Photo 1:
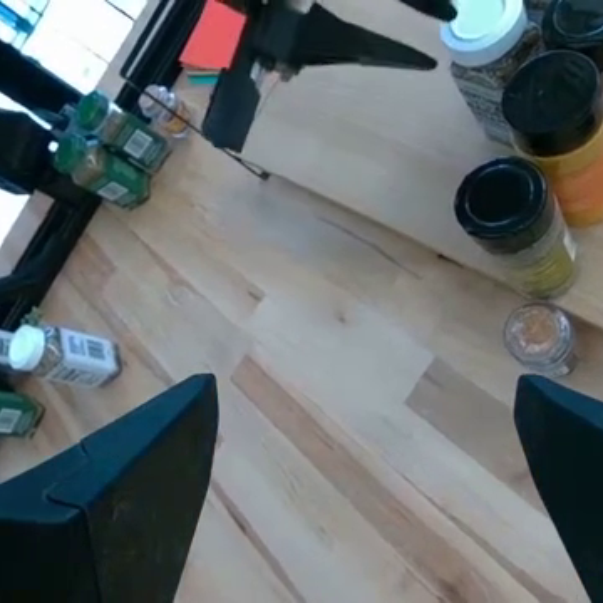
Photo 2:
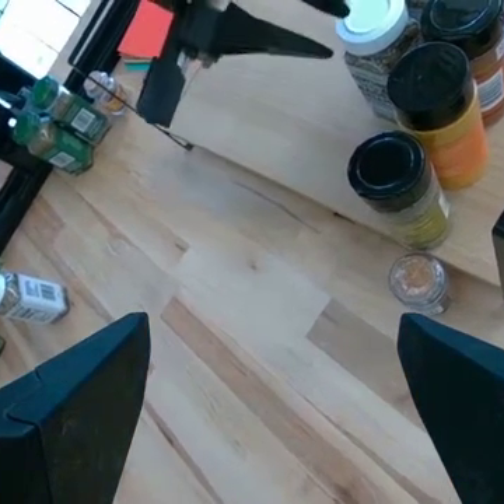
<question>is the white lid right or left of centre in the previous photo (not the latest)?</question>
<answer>right</answer>
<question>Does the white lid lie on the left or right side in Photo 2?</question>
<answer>right</answer>
